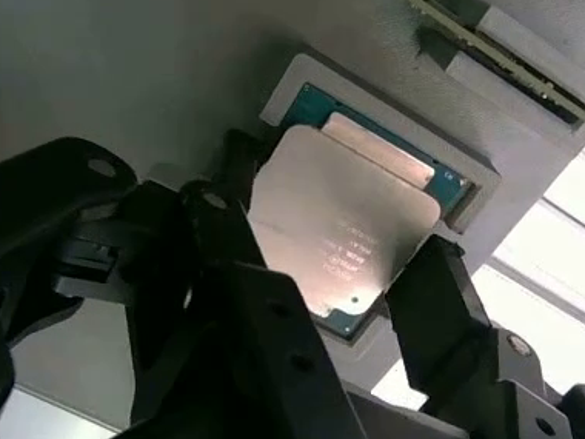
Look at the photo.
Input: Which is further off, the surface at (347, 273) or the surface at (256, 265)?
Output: the surface at (347, 273)
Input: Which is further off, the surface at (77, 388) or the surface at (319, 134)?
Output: the surface at (77, 388)
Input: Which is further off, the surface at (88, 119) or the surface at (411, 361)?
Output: the surface at (88, 119)
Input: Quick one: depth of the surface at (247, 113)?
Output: 5.9 inches
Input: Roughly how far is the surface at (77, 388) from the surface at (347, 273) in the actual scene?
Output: 3.9 inches
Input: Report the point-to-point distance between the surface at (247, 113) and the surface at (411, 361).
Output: 2.8 inches
